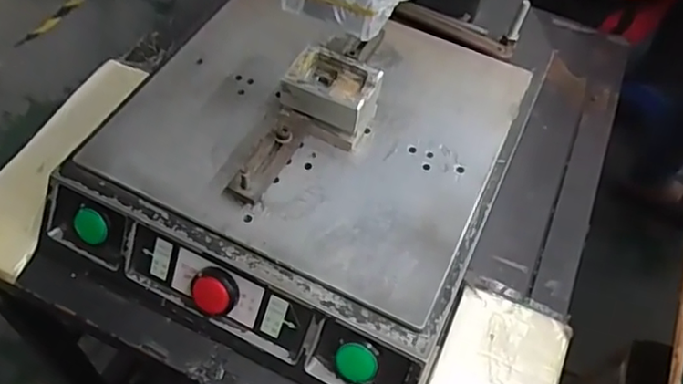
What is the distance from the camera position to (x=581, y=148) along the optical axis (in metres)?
0.706

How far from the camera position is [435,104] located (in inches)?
23.97

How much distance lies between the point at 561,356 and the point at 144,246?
0.397m

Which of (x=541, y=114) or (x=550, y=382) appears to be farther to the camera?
(x=541, y=114)

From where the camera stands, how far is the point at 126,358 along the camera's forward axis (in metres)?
1.040

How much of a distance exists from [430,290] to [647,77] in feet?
4.093

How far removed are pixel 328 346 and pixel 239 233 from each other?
127 mm

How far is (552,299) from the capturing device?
0.586m

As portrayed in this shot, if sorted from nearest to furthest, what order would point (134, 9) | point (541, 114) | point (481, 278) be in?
point (481, 278) < point (541, 114) < point (134, 9)

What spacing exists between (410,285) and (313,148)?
164 mm

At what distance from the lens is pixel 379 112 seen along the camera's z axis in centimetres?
58.7

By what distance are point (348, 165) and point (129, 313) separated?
0.828 ft

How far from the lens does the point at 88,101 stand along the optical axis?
64.4 centimetres

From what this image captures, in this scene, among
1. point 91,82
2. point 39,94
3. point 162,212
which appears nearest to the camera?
point 162,212

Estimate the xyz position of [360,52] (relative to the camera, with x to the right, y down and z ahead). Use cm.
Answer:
(1.9, -14.7, 61.8)

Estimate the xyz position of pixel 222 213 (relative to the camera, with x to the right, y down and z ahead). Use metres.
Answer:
(-0.105, 0.019, 0.502)

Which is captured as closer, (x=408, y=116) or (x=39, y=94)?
(x=408, y=116)

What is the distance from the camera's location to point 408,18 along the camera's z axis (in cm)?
66.9

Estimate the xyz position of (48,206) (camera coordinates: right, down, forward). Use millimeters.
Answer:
(-275, 13, 524)

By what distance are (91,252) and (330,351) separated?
245mm

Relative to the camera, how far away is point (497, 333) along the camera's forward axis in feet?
1.791

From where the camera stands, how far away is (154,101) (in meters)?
0.559

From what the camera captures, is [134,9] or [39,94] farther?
[134,9]
